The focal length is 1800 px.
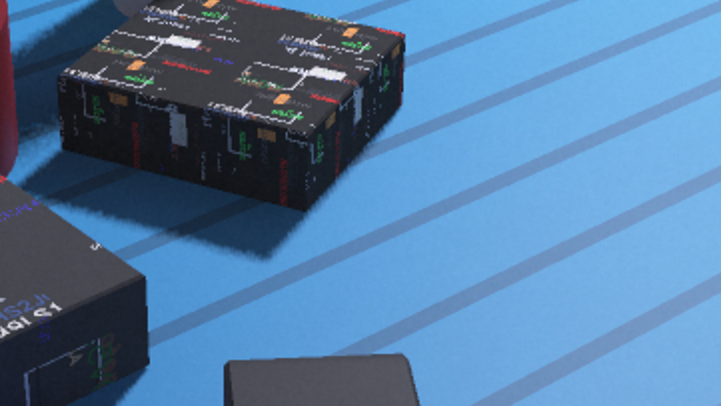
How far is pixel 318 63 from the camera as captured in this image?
56.1 cm

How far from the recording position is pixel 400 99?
591 mm

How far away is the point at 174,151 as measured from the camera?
545mm

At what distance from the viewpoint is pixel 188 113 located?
21.10 inches

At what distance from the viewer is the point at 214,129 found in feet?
1.755
